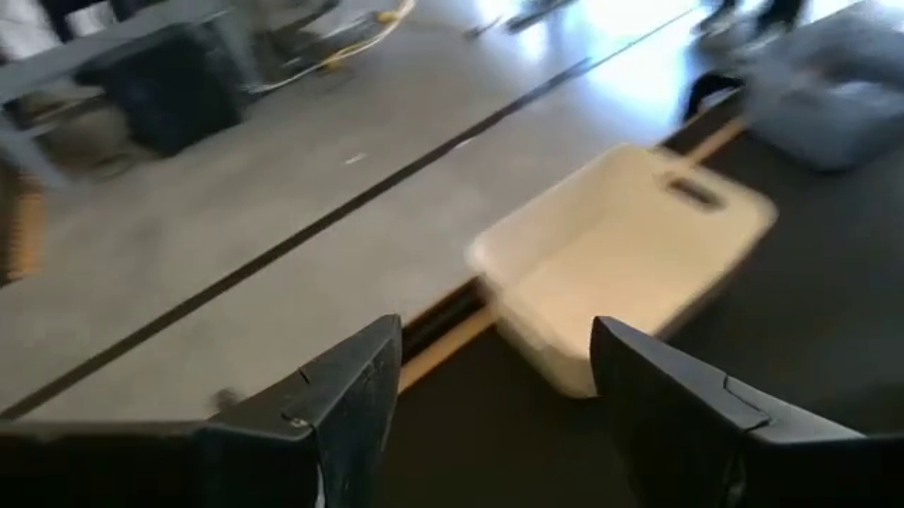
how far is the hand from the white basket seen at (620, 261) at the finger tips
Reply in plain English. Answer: The white basket seen at (620, 261) is located 337 mm from the end effector's fingertips.
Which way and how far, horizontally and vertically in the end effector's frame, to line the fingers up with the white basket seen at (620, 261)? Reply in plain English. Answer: In the tool frame, pointing the fingers straight at the white basket seen at (620, 261) calls for a shift of 139 mm to the right and 89 mm down.
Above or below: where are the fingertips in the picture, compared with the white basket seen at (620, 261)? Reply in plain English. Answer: The fingertips appear below the white basket seen at (620, 261) in the picture.
